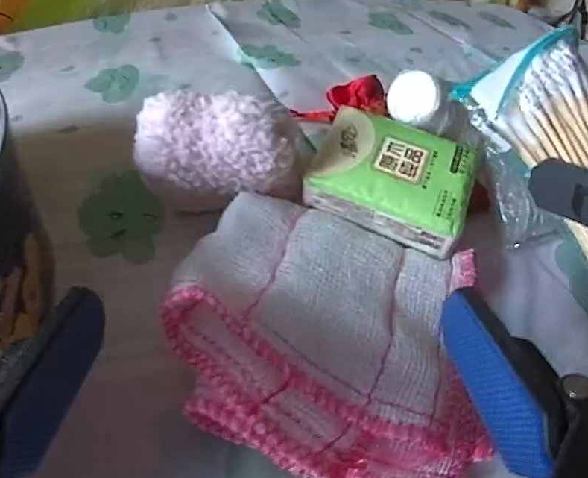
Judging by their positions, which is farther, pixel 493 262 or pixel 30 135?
pixel 30 135

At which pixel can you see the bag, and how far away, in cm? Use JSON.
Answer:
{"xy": [551, 119], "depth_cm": 13.7}

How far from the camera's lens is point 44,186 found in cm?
22.3

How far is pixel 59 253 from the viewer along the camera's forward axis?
0.192 m

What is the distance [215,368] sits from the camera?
13.8 centimetres

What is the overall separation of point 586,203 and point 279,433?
0.122m

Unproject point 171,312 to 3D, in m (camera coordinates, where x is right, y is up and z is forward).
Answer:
(-0.038, -0.024, 0.140)

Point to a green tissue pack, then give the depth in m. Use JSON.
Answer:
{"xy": [392, 180], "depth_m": 0.183}

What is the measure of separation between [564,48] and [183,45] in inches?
12.81

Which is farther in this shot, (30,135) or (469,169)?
(30,135)

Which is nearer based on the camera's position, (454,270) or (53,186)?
(454,270)

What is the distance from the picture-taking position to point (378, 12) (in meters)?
0.475

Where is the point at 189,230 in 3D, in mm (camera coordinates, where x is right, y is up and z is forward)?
(-49, 4, 210)

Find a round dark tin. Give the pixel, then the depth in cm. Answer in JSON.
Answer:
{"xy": [2, 241], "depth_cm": 12.6}

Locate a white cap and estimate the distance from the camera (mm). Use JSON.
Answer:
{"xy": [414, 98], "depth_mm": 209}

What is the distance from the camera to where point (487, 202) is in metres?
0.229

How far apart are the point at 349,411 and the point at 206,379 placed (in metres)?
0.045

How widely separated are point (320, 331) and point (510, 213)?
0.393ft

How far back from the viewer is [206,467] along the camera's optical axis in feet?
0.437

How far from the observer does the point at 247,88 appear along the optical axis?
0.314 meters

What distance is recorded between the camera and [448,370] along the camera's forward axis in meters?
0.149

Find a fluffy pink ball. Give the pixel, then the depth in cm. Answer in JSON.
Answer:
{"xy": [211, 142], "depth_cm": 16.4}
